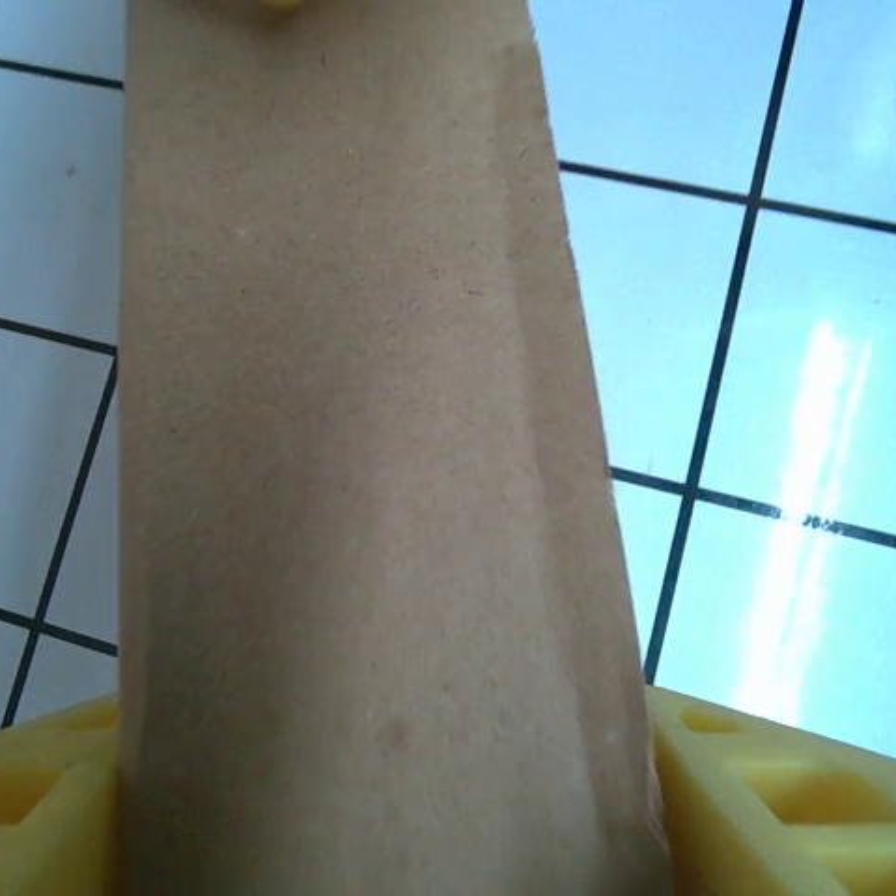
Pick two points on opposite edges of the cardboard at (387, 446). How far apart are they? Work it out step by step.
True span ≈ 5.0 cm
Edge pixels: (122, 448), (604, 446)
Apparent span = sqrt((604 - 122)^2 + (448 - 446)^2) = 482 px
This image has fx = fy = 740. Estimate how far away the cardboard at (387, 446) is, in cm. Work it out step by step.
Distance = focal length * true span / apparent span = 740 * 5.0 / 482 = 7.7 cm
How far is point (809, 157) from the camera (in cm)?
24.2
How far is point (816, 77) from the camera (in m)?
0.246
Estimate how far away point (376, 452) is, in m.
0.077
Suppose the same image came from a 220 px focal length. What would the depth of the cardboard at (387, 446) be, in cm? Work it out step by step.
Distance = focal length * true span / apparent span = 220 * 5.0 / 482 = 2.3 cm
